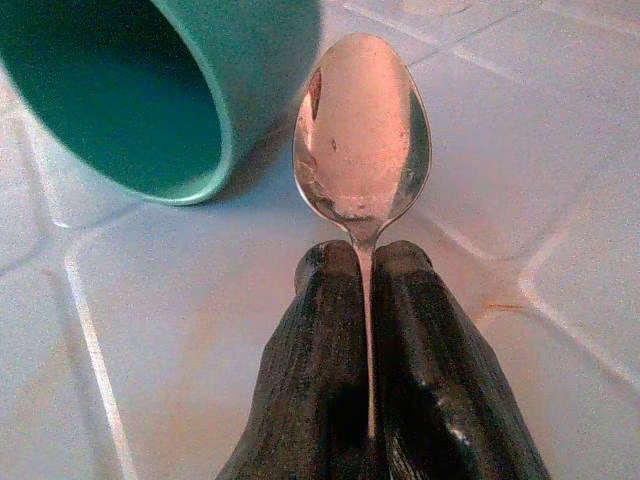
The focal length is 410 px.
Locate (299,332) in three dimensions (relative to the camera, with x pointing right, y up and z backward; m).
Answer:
(-0.003, -0.016, -0.066)

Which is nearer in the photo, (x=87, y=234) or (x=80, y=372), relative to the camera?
(x=80, y=372)

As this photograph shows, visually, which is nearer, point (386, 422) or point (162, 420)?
point (386, 422)

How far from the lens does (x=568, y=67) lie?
201mm

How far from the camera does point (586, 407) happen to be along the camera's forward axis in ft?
0.305

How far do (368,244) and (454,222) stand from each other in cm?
4.1

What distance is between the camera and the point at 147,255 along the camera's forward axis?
0.128 meters

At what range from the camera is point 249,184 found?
0.144 meters

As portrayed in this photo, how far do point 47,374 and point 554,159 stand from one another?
0.179 meters

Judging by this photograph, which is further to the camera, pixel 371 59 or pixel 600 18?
pixel 600 18

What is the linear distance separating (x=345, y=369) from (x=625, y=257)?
108 millimetres

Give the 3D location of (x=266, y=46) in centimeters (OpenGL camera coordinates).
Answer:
(-1.3, 4.9, -10.5)

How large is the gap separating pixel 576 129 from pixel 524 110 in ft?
0.073

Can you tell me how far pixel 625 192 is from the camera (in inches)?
5.50

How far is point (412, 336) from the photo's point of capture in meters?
0.064

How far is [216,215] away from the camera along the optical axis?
137mm

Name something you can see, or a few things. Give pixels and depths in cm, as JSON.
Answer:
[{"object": "spoon", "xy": [362, 141], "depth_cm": 11.5}]

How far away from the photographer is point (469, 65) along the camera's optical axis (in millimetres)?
206
